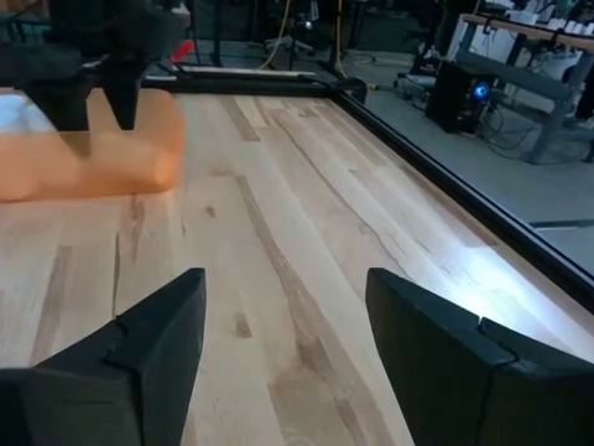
The distance between the lens and pixel (249, 135) is 54.5 cm.
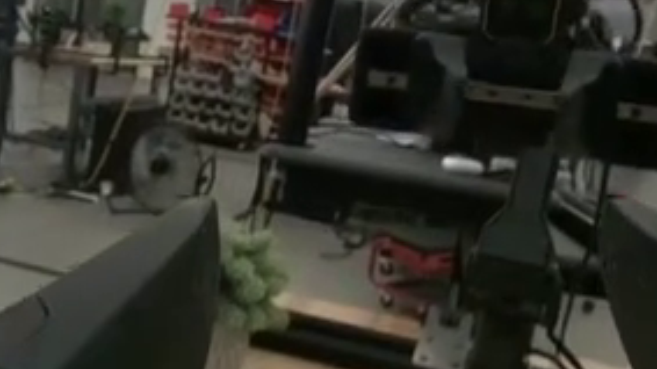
The distance between the lens and pixel (293, 337) is 75.0 cm.
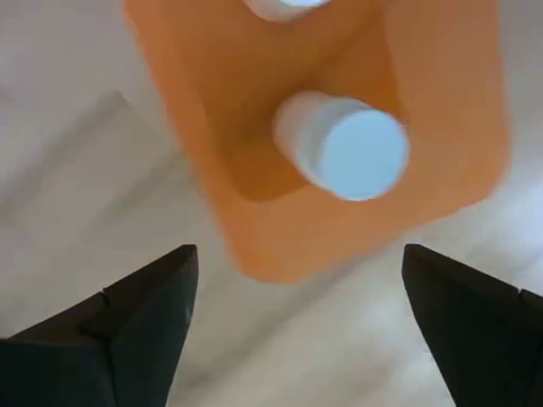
The distance between the lens and pixel (33, 65) is 16.9 cm.
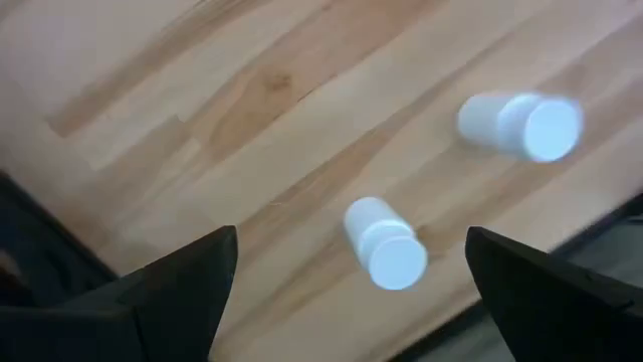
The distance between the lens and pixel (268, 149) is 23.8 cm.
